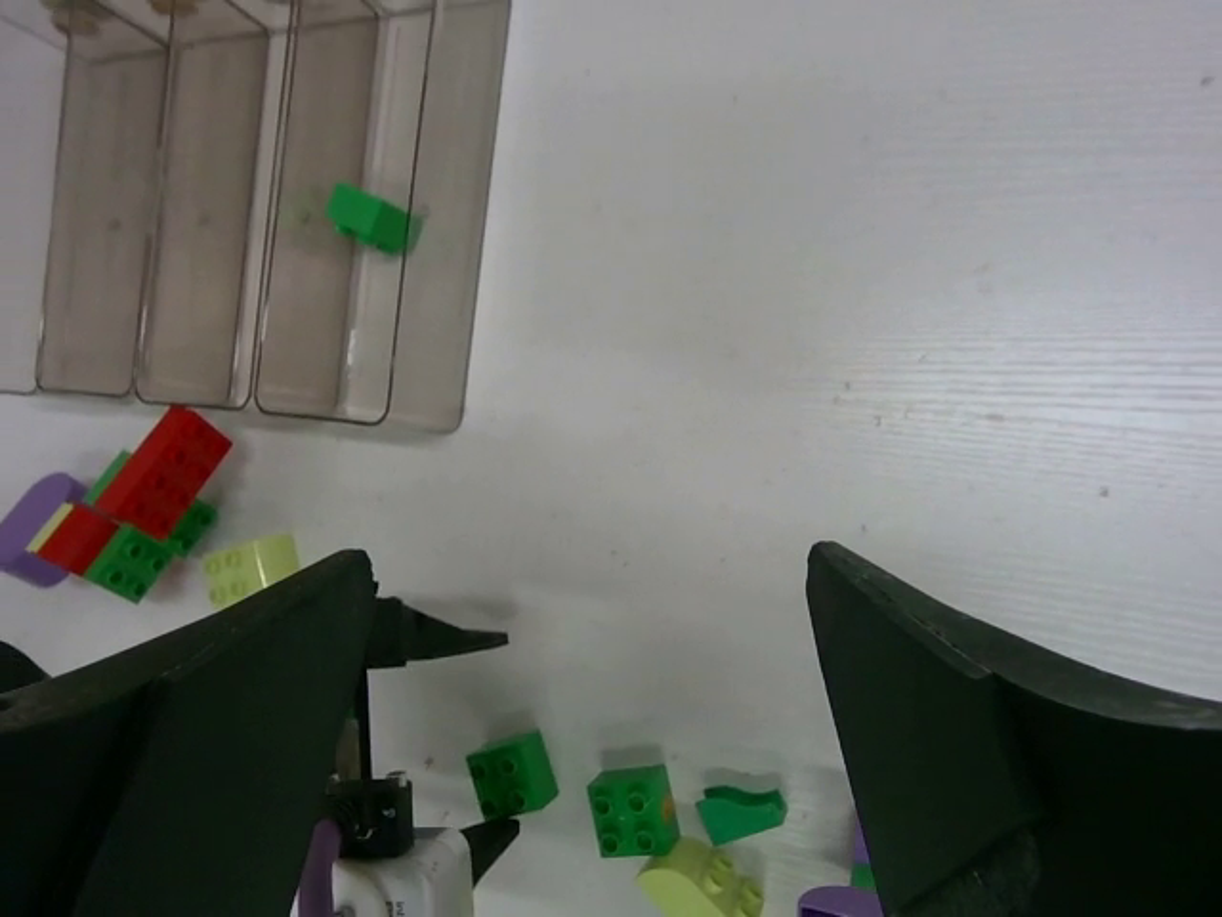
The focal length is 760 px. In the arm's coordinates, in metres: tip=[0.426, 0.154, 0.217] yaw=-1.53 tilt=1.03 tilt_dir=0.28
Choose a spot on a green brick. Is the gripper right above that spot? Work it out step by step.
Green brick: pixel (510, 772)
Where the gripper would land: (765, 551)
Offset right in the picture: about -0.114 m
Offset up in the picture: about -0.097 m
Picture right, in the arm's axes = (cos(yaw), sin(yaw)) = (cos(-1.53), sin(-1.53)) = (0.041, -0.999)
Picture up, in the arm's axes = (-sin(yaw), cos(yaw)) = (0.999, 0.041)
Move = offset right * picture right + offset up * picture up = -0.114 * (0.041, -0.999) + (-0.097) * (0.999, 0.041) = (-0.102, 0.110) m
Target = tip + move = (0.426, 0.154) + (-0.102, 0.110) = (0.324, 0.264) m
Distance to move = sqrt((-0.102)^2 + 0.110^2) = 0.150 m
Lined up (within 0.02 m)? 0.150 >= 0.02, so no
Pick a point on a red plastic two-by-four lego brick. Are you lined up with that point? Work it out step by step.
Red plastic two-by-four lego brick: pixel (180, 453)
Where the gripper would land: (765, 551)
Offset right in the picture: about -0.287 m
Offset up in the picture: about 0.053 m
Picture right, in the arm's axes = (cos(yaw), sin(yaw)) = (cos(-1.53), sin(-1.53)) = (0.041, -0.999)
Picture up, in the arm's axes = (-sin(yaw), cos(yaw)) = (0.999, 0.041)
Move = offset right * picture right + offset up * picture up = -0.287 * (0.041, -0.999) + 0.053 * (0.999, 0.041) = (0.041, 0.289) m
Target = tip + move = (0.426, 0.154) + (0.041, 0.289) = (0.467, 0.443) m
Distance to move = sqrt(0.041^2 + 0.289^2) = 0.292 m
Lined up (within 0.02 m)? 0.292 >= 0.02, so no
